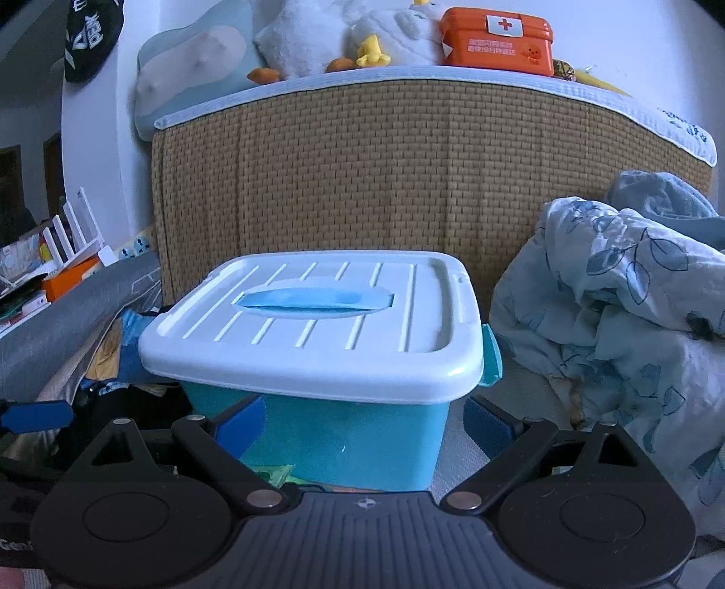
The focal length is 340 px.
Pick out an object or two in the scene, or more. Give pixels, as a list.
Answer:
- orange first-aid box [498, 43]
- crumpled blue floral blanket [625, 308]

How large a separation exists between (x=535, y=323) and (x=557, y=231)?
0.368 feet

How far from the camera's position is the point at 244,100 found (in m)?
0.438

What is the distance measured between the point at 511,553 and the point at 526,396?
13.94 inches

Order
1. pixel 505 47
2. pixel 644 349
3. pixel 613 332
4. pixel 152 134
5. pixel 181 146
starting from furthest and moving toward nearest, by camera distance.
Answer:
pixel 152 134, pixel 181 146, pixel 505 47, pixel 613 332, pixel 644 349

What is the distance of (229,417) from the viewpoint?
0.103 metres

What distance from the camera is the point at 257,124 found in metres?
0.454

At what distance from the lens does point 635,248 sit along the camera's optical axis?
0.687ft

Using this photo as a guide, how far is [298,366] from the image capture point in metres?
0.192

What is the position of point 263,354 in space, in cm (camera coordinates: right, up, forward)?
(-6.2, -2.0, 20.2)

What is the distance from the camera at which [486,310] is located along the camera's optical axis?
1.630 ft

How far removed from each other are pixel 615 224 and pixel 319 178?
407 mm

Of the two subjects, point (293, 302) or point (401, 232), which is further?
point (401, 232)

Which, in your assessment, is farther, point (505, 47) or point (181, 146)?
point (181, 146)

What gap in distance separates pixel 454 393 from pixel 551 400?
8.73 inches

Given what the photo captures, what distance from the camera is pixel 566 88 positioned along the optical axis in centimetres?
36.3

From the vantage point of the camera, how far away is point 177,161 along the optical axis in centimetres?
48.6

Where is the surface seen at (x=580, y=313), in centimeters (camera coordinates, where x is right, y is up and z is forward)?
(23.2, 0.9, 30.8)
